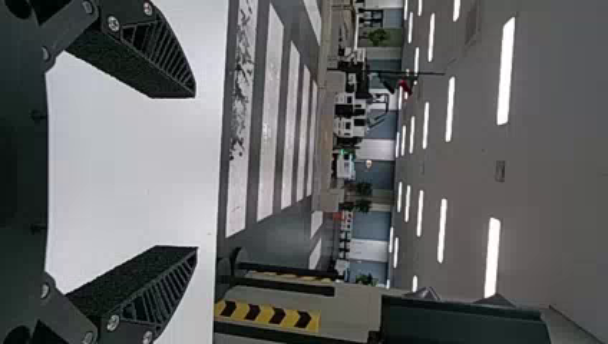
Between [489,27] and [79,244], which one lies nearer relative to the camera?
[79,244]

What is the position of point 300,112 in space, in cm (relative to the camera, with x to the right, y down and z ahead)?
(-13.5, -92.1, 493.3)

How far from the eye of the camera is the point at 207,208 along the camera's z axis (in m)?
0.591

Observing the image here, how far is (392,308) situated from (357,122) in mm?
8421

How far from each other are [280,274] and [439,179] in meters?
4.906

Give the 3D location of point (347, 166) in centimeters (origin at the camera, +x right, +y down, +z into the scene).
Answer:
(115.2, -10.9, 928.4)

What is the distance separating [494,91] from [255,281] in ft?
12.746

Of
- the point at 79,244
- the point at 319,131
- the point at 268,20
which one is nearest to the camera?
the point at 79,244

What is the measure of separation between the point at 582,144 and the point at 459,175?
2.984 m

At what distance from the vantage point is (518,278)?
315.9cm

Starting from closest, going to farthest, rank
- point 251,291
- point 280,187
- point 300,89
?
point 251,291, point 280,187, point 300,89

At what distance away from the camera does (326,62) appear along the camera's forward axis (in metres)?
6.540

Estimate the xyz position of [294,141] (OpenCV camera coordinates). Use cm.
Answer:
(-21.4, -44.2, 467.8)

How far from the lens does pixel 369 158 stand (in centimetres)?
1109.6

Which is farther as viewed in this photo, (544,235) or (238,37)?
(544,235)

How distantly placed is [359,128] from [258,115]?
6.860m

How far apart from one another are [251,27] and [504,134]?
313.8cm

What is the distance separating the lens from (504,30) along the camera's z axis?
384.1cm

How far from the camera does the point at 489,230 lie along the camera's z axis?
12.717ft

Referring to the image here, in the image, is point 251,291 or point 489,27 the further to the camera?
point 489,27

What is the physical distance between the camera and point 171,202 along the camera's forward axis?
0.477 meters

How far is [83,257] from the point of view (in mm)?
329

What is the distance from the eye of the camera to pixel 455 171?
5.608 m
